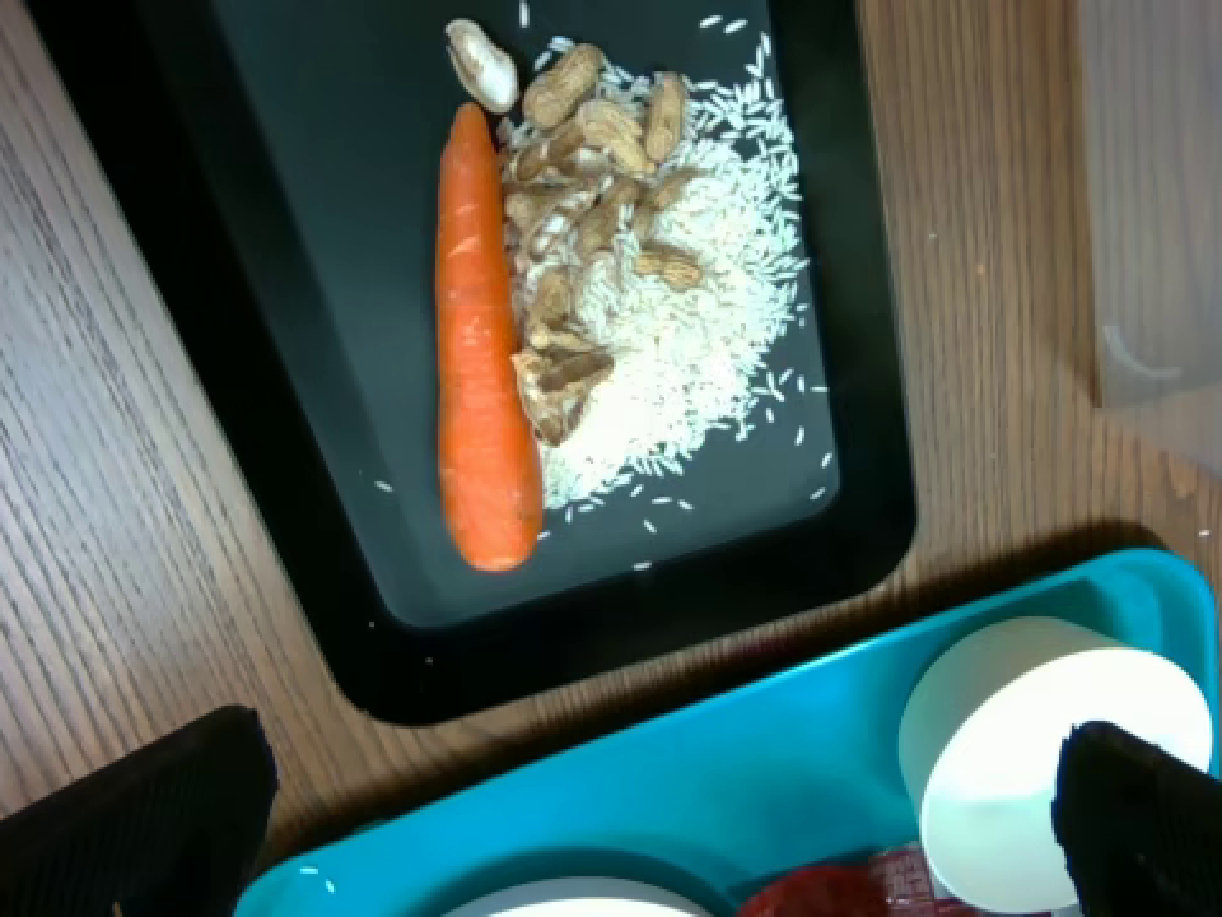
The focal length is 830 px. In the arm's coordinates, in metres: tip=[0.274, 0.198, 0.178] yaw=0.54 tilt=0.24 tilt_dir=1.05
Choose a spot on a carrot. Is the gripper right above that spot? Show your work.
Carrot: at (487, 441)
Where the gripper would land: (548, 397)
Gap right in the image ≈ -0.018 m
Gap up in the image ≈ -0.013 m
Image right, in the arm's axes = (cos(yaw), sin(yaw)) = (cos(0.54), sin(0.54)) = (0.858, 0.514)
Image up, in the arm's axes = (-sin(yaw), cos(yaw)) = (-0.514, 0.858)
Move = gap right · image right + gap up · image up = -0.018 · (0.858, 0.514) + (-0.013) · (-0.514, 0.858) = (-0.009, -0.020) m
Goal = tip + move = (0.274, 0.198) + (-0.009, -0.020) = (0.265, 0.178) m
Length of the move = √((-0.009)² + (-0.020)²) = 0.022 m
Lined up (within 0.02 m)? 0.022 ≥ 0.02, so no
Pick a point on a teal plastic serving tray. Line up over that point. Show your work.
Teal plastic serving tray: at (734, 790)
Where the gripper would land: (548, 397)
Gap right in the image ≈ 0.071 m
Gap up in the image ≈ -0.177 m
Image right, in the arm's axes = (cos(yaw), sin(yaw)) = (cos(0.54), sin(0.54)) = (0.858, 0.514)
Image up, in the arm's axes = (-sin(yaw), cos(yaw)) = (-0.514, 0.858)
Move = gap right · image right + gap up · image up = 0.071 · (0.858, 0.514) + (-0.177) · (-0.514, 0.858) = (0.152, -0.115) m
Goal = tip + move = (0.274, 0.198) + (0.152, -0.115) = (0.426, 0.083) m
Length of the move = √(0.152² + (-0.115)²) = 0.191 m
Lined up before the move (within 0.02 m)? 0.191 ≥ 0.02, so no
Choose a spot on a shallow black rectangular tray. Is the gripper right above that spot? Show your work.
Shallow black rectangular tray: at (283, 227)
Where the gripper would land: (548, 397)
Gap right in the image ≈ -0.072 m
Gap up in the image ≈ 0.048 m
Image right, in the arm's axes = (cos(yaw), sin(yaw)) = (cos(0.54), sin(0.54)) = (0.858, 0.514)
Image up, in the arm's axes = (-sin(yaw), cos(yaw)) = (-0.514, 0.858)
Move = gap right · image right + gap up · image up = -0.072 · (0.858, 0.514) + 0.048 · (-0.514, 0.858) = (-0.086, 0.004) m
Goal = tip + move = (0.274, 0.198) + (-0.086, 0.004) = (0.188, 0.202) m
Length of the move = √((-0.086)² + 0.004²) = 0.086 m
Lined up (within 0.02 m)? 0.086 ≥ 0.02, so no
